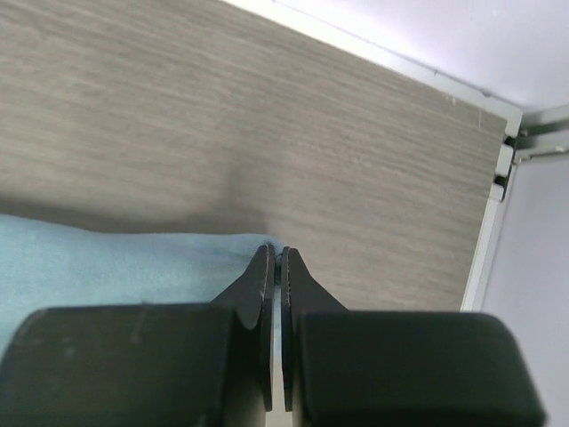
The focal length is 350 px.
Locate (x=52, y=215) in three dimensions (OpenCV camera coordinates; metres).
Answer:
(-0.110, 0.001, 0.163)

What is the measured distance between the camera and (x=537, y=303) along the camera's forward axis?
0.769ft

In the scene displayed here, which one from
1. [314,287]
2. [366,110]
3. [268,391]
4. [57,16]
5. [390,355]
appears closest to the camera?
[390,355]

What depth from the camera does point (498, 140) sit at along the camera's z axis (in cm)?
22.7

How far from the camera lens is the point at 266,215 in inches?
7.44

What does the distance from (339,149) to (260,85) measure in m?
0.055

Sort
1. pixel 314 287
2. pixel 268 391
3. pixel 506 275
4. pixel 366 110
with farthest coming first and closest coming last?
pixel 506 275
pixel 366 110
pixel 314 287
pixel 268 391

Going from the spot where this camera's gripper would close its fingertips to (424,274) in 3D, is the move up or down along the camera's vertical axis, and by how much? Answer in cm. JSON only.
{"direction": "down", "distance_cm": 2.0}

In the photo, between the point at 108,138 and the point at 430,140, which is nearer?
the point at 108,138

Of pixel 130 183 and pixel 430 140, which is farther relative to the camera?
pixel 430 140

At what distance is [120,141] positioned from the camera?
6.64 inches

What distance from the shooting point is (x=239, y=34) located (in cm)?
18.1

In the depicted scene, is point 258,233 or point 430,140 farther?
point 430,140

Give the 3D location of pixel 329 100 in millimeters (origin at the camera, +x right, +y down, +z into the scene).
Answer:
(24, -63, 195)

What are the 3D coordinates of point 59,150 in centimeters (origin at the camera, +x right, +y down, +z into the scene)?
(-10.6, -2.9, 16.2)

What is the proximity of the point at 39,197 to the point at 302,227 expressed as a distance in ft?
0.426

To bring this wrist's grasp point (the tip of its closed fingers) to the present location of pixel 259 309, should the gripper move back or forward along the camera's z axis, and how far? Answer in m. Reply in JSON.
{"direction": "back", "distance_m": 0.068}

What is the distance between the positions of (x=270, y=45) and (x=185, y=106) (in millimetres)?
56

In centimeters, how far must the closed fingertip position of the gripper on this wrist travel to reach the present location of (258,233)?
4.1

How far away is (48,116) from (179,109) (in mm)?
59

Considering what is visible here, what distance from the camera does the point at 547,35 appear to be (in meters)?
0.173

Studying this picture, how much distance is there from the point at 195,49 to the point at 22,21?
0.075m

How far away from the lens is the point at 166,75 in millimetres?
173

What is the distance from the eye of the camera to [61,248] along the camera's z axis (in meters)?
0.153

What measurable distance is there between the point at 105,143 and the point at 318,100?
11.3 cm

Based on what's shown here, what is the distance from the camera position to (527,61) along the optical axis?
19.7 cm

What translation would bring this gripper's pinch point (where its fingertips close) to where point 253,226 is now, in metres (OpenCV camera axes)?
(-0.014, -0.011, 0.038)
